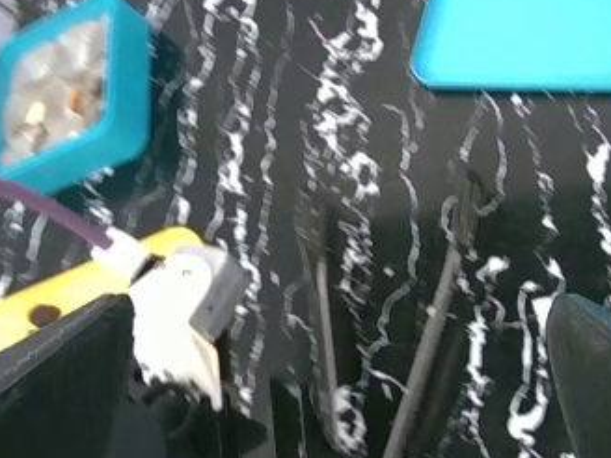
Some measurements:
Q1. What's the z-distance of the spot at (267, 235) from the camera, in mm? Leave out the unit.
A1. 624

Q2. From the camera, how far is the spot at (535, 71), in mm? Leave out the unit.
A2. 541

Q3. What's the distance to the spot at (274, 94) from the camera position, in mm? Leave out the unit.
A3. 678

